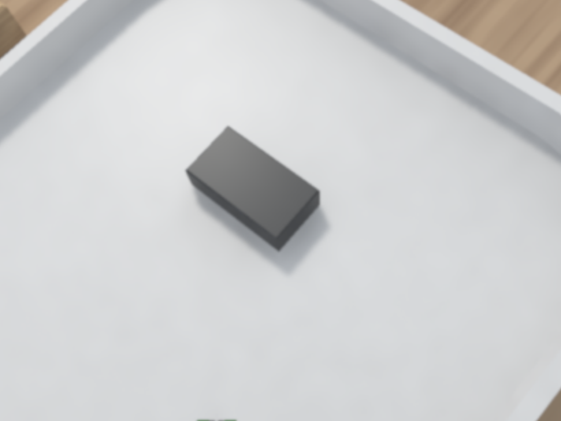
Q1. Compute the norm of the vector from the block at (253, 187) to the tray at (153, 310). (Unit: centimeters) Answer in a sentence.
A1. Taking depth into account, the block at (253, 187) and the tray at (153, 310) are 6.5 cm apart.

Q2. How far off is the spot at (241, 8) from the spot at (156, 198) in centimeters? Answer in a sentence.
A2. The 3D distance between the spot at (156, 198) and the spot at (241, 8) comes to 10.8 cm.

Q3. Camera distance of the block at (253, 187) in centimeters? Answer in a sentence.
A3. Looking through the camera, the block at (253, 187) is about 23.1 cm away.

